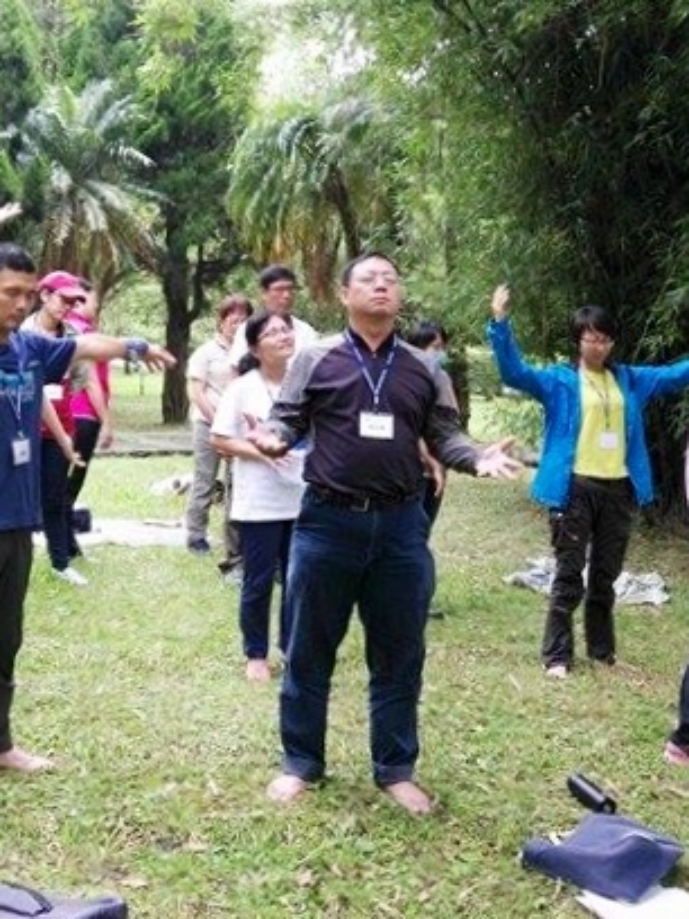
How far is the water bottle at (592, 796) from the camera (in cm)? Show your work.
Endpoints: (568, 775), (614, 814)
Physical span ≈ 16.9 cm
Apparent span = sqrt((614 - 568)^2 + (814 - 775)^2) = 60 px
Focal length ≈ 1170 px
Distance from the camera = focal length * physical span / apparent span = 1170 * 16.9 / 60 = 329.6 cm
